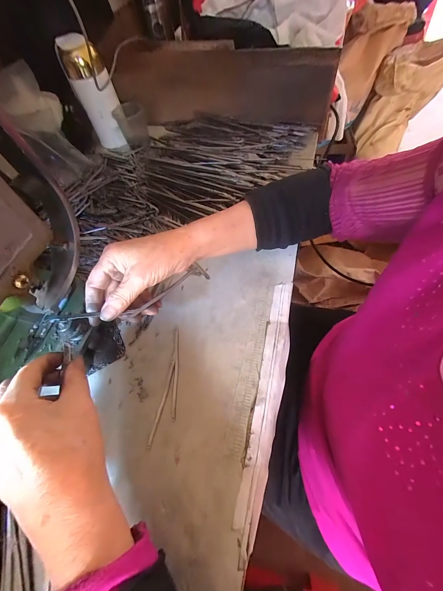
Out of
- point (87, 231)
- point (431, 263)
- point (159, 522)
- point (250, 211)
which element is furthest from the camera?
point (87, 231)

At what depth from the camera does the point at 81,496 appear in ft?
0.506

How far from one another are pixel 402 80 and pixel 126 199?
1.536 metres

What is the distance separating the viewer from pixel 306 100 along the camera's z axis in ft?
1.591

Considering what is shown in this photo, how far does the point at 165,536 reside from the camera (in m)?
0.211

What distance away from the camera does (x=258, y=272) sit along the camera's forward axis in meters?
0.339

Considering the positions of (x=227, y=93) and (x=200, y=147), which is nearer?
(x=200, y=147)

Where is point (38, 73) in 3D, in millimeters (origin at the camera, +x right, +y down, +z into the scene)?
(-364, -441, 498)

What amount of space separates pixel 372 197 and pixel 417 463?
9.07 inches

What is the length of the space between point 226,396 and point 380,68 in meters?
1.815

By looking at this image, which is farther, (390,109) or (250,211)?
(390,109)

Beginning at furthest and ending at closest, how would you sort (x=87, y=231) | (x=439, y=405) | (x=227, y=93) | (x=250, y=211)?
(x=227, y=93) → (x=87, y=231) → (x=250, y=211) → (x=439, y=405)

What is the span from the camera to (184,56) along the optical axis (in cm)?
46.9

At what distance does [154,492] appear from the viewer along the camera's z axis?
8.97 inches

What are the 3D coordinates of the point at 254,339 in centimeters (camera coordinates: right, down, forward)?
(3.8, 5.1, 29.2)

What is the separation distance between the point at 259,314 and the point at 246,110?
0.506 m

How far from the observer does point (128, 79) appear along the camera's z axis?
20.45 inches

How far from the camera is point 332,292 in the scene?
2.049ft

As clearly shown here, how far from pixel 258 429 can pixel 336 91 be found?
2.046ft

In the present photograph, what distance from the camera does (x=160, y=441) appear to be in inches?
9.78

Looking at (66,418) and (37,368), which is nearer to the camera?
(66,418)

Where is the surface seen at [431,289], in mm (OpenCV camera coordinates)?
(168, -5, 201)

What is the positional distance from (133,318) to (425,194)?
0.963 feet
